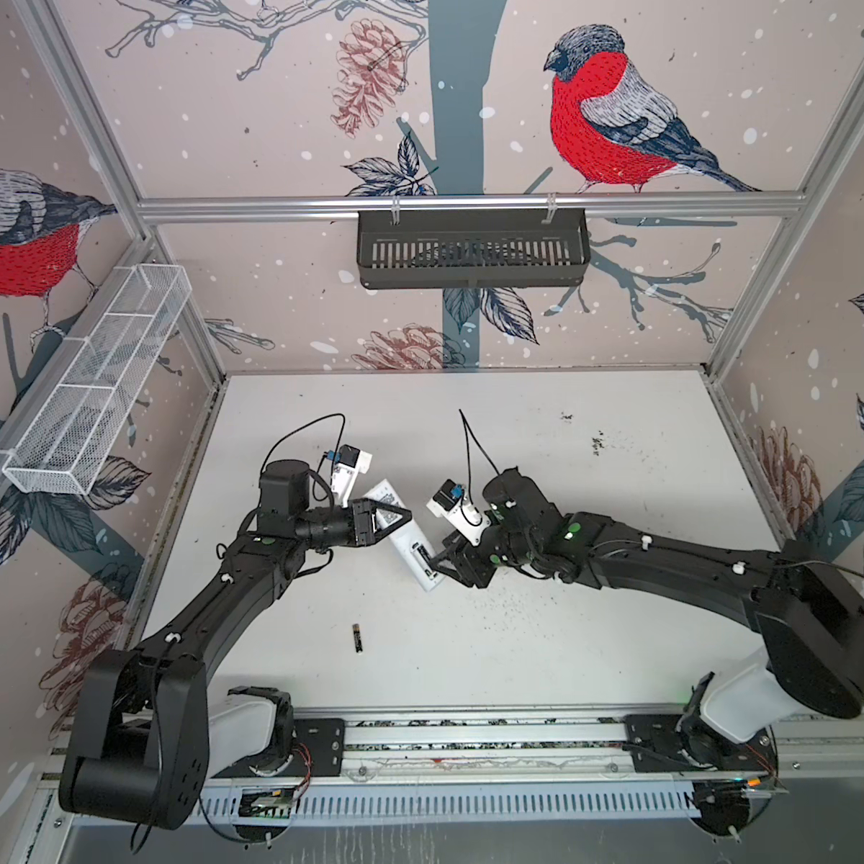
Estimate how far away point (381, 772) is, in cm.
73.2
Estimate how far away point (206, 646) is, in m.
0.476
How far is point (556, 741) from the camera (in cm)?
76.1
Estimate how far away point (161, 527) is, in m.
1.055
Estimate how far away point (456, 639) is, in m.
0.853
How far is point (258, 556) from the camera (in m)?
0.616
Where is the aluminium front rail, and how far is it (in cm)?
(451, 747), 76.1 cm
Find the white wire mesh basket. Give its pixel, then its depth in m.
(73, 439), 0.732 m
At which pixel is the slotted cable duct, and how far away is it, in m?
(310, 804), 0.711 m
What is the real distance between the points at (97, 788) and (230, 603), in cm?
16.8
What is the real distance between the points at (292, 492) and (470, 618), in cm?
38.8
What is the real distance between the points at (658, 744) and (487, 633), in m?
0.280
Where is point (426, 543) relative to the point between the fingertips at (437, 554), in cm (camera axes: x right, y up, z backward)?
-1.7, 2.0, 0.7
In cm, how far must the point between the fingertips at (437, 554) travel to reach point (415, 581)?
5.2
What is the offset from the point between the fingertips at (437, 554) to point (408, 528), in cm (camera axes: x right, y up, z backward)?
-4.4, 4.5, 1.6
